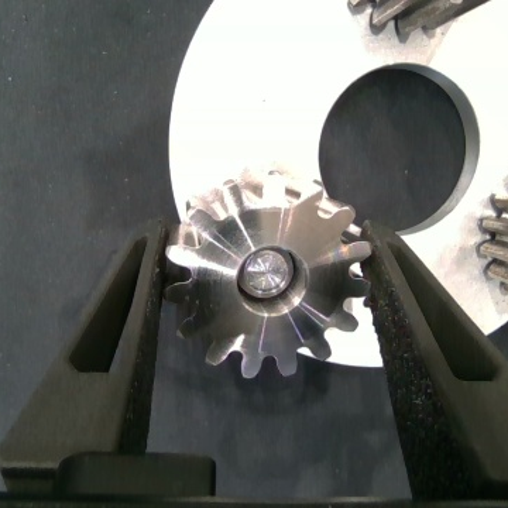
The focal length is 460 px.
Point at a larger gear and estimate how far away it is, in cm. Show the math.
Pixel: (264, 275)
Endpoints: (265, 358), (271, 173)
Apparent span = √((271 - 265)² + (358 - 173)²) = 185 px
Physical span ≈ 4.4 cm
Distance = focal length × physical span / apparent span = 460 × 4.4 / 185 = 10.9 cm
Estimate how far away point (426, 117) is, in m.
0.136
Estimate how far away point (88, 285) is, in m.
0.135
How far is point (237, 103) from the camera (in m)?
0.121
